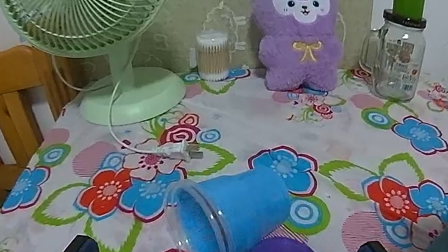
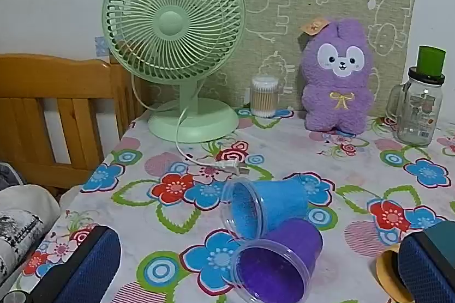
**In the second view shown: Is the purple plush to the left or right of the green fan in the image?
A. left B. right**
B.

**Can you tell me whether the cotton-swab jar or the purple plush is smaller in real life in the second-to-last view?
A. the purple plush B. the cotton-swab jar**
B.

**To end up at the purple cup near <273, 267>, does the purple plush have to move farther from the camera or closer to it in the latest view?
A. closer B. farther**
A.

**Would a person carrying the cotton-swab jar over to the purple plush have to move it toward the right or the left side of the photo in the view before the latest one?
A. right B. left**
A.

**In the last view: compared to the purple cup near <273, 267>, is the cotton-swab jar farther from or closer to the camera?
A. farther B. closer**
A.

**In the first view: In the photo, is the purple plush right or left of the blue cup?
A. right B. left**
A.

